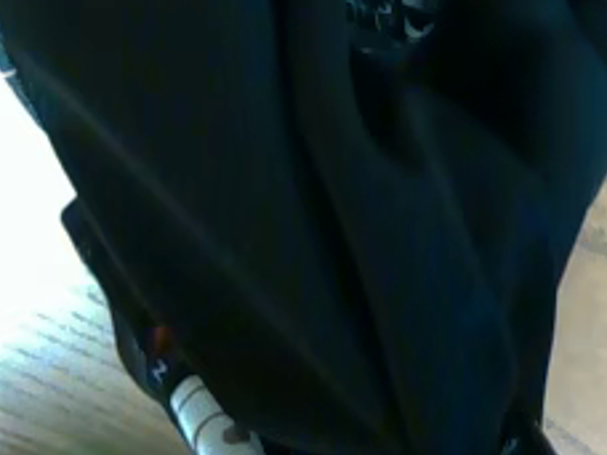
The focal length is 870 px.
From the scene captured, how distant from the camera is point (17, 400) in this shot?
0.277 meters

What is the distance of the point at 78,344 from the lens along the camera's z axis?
27.2 centimetres

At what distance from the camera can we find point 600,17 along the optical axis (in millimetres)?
250

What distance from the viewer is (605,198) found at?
0.910 feet

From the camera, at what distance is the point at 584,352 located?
0.304 metres

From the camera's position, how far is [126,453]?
0.291 metres

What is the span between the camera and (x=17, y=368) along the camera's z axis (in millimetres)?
272

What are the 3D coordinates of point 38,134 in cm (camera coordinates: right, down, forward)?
(-6.8, -2.5, 24.3)

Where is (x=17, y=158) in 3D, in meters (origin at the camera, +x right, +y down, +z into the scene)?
(-0.074, -0.019, 0.245)

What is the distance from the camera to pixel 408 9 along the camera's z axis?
0.755ft

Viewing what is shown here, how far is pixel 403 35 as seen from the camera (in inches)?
9.10
